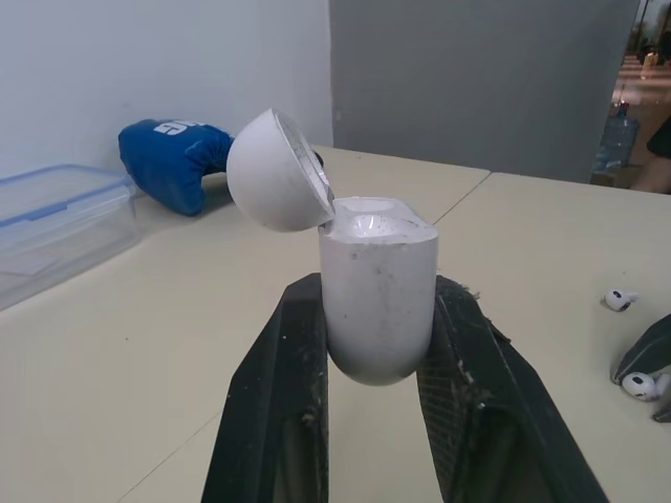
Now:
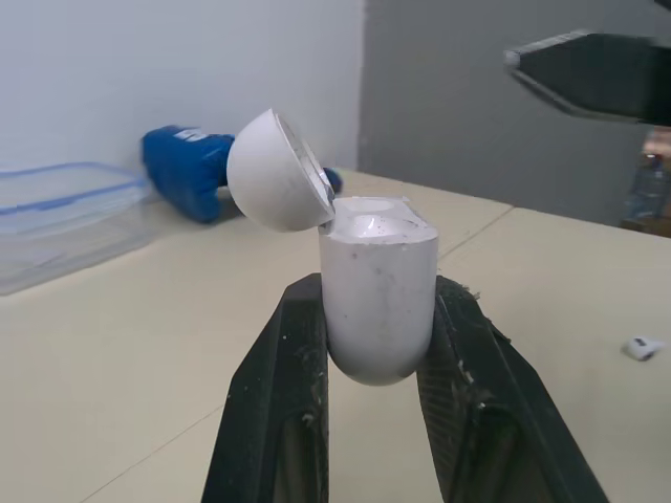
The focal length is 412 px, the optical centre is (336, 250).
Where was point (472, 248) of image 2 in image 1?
[456, 218]
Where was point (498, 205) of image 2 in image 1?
[476, 172]
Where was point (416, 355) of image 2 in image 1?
on the gripper
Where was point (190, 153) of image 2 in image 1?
[173, 147]
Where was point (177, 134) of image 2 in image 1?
[156, 128]
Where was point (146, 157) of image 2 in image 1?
[124, 153]
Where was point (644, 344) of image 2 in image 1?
[620, 295]
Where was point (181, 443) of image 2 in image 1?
[211, 430]
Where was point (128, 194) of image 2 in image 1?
[116, 195]
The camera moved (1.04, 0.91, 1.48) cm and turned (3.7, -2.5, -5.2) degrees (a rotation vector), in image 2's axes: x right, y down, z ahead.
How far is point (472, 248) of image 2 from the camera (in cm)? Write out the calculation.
Match in image 1: (456, 218)
Lens distortion: small
Without the rotation = (456, 218) rotated by (-3.7, 2.5, 5.2) degrees = (477, 256)
Shift in y = 256 − 248 = 8 px, too small to triangulate
Depth ≈ 47.0 cm
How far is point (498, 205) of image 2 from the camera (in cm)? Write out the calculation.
Match in image 1: (476, 172)
Lens distortion: small
Without the rotation = (476, 172) rotated by (-3.7, 2.5, 5.2) degrees = (500, 212)
Shift in y = 212 − 205 = 7 px, too small to triangulate
Depth ≈ 64.2 cm
